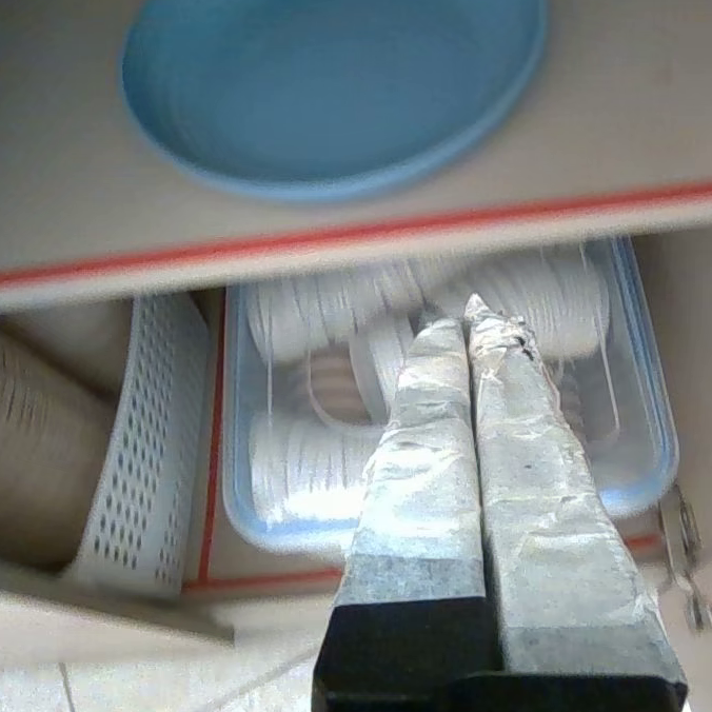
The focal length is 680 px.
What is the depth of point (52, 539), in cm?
48.5
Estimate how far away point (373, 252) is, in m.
0.296
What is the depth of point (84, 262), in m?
0.303
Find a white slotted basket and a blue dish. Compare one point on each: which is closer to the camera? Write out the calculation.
White slotted basket: at (130, 555), depth: about 54.4 cm
Blue dish: at (312, 92), depth: about 33.5 cm
Comparison: 33.5 < 54.4
Answer: blue dish
